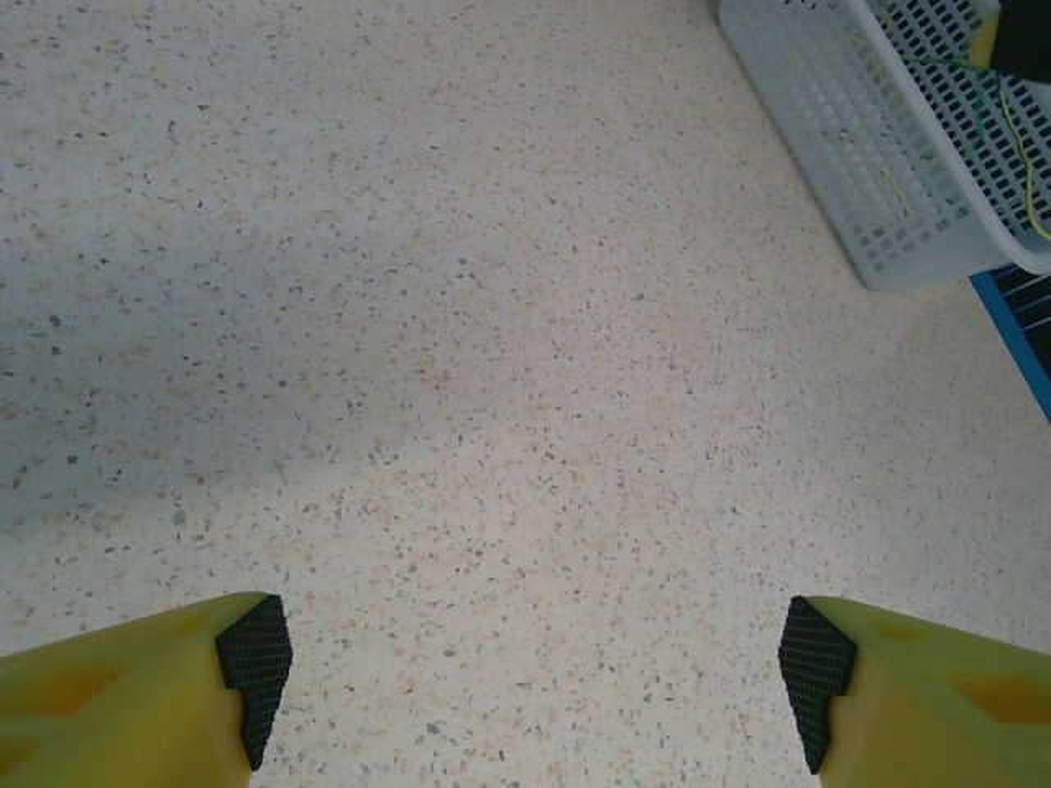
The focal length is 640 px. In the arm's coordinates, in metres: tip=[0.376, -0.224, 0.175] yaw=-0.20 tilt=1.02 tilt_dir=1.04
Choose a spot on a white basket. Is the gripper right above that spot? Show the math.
White basket: at (904, 146)
Spot straight below the gripper: (317, 672)
Error right in the image ≈ 0.287 m
Error up in the image ≈ 0.302 m
Image right, in the arm's axes = (cos(yaw), sin(yaw)) = (cos(-0.20), sin(-0.20)) = (0.980, -0.199)
Image up, in the arm's axes = (-sin(yaw), cos(yaw)) = (0.199, 0.980)
Move = error right * image right + error up * image up = 0.287 * (0.980, -0.199) + 0.302 * (0.199, 0.980) = (0.341, 0.239) m
New position = tip + move = (0.376, -0.224) + (0.341, 0.239) = (0.717, 0.015) m
Length of the move = sqrt(0.341^2 + 0.239^2) = 0.416 m
Lined up (within 0.02 m)? 0.416 >= 0.02, so no
